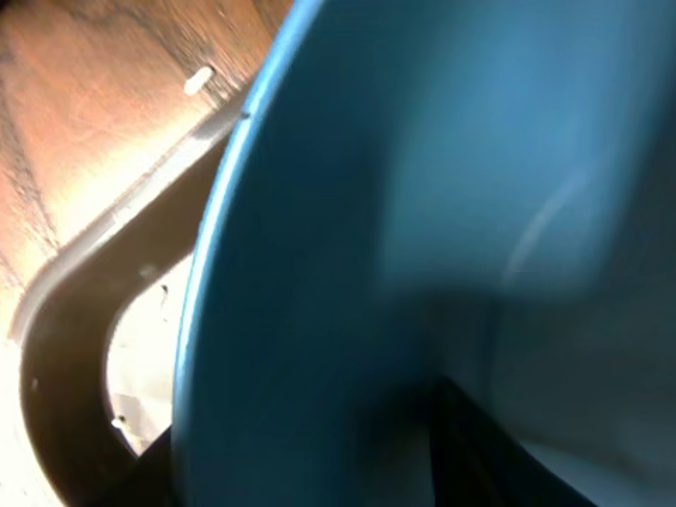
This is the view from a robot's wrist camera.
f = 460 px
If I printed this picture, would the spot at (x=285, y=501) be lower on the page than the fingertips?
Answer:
Yes.
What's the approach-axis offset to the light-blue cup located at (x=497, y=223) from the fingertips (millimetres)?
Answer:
Roughly 6 mm ahead of the tips.
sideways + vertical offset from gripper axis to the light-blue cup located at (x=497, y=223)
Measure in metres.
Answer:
Move the gripper 0.030 m right and 0.041 m up.
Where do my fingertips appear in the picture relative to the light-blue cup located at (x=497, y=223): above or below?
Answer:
The fingertips appear below the light-blue cup located at (x=497, y=223) in the picture.
